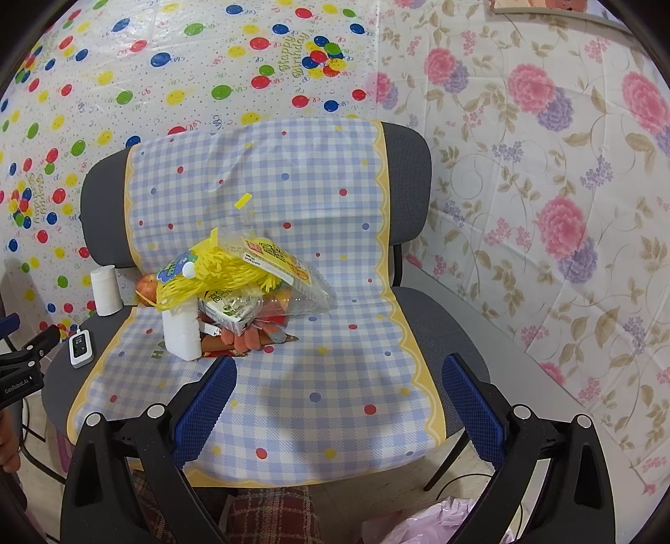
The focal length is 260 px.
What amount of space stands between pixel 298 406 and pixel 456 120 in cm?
64.6

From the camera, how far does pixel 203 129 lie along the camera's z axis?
50.6cm

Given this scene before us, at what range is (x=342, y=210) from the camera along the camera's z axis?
1.639 feet

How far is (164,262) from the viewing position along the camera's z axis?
0.474m

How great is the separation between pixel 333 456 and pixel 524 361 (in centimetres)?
46.3

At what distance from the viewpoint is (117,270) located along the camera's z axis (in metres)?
0.559

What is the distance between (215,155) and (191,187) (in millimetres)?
77

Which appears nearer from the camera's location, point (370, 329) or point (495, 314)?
point (370, 329)

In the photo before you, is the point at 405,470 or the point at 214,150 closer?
the point at 214,150

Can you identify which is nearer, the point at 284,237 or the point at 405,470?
the point at 284,237

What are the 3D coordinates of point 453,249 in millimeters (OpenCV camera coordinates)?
(287, -90, 591)

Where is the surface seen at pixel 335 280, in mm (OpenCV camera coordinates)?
(-5, -11, 556)

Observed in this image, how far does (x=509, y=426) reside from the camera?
6.0 cm

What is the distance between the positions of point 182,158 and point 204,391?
502 mm

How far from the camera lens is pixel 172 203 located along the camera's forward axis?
0.418 m

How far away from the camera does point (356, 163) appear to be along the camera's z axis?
475mm

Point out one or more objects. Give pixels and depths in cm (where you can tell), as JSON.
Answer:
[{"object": "yellow net bag", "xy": [210, 272]}, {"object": "white foam block", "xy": [181, 333], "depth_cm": 31.6}, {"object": "clear plastic wrapper", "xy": [293, 276]}, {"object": "small drink carton", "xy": [228, 312], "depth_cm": 33.0}, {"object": "pink bag", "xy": [423, 521]}]

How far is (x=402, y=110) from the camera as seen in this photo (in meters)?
0.596
